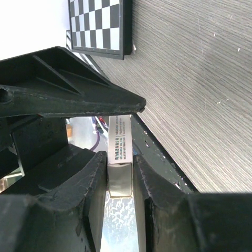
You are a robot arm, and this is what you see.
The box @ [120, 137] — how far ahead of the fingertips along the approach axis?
6 mm
